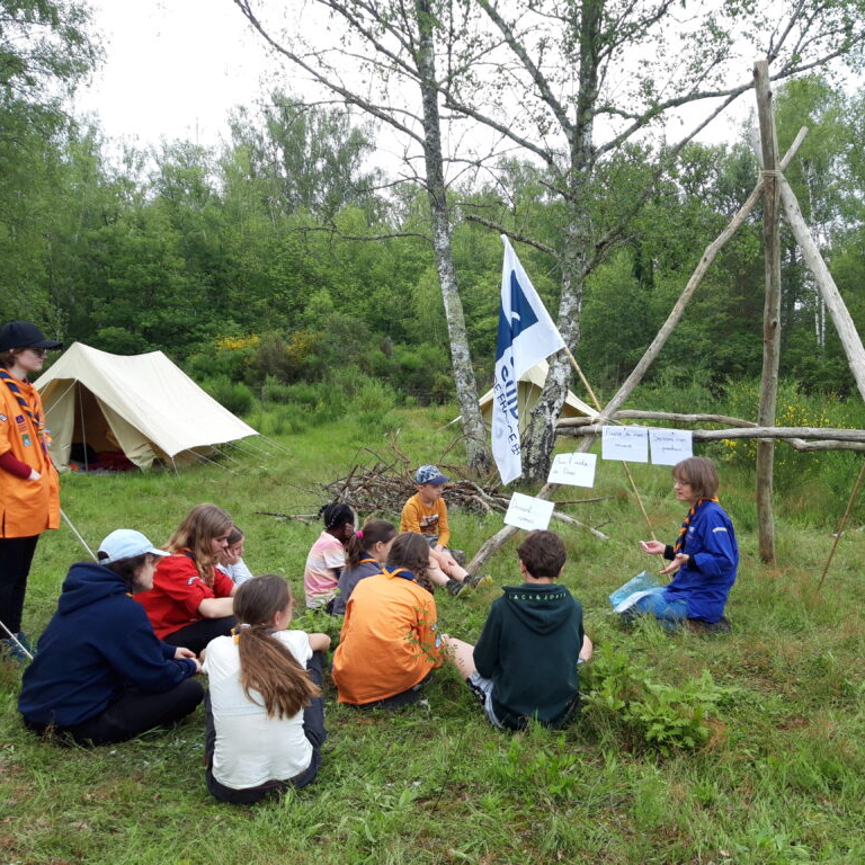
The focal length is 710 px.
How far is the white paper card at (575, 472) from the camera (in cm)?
475.8
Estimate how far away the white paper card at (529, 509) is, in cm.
472.3
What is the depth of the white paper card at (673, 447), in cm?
468.4
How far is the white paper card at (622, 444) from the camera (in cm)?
482.4
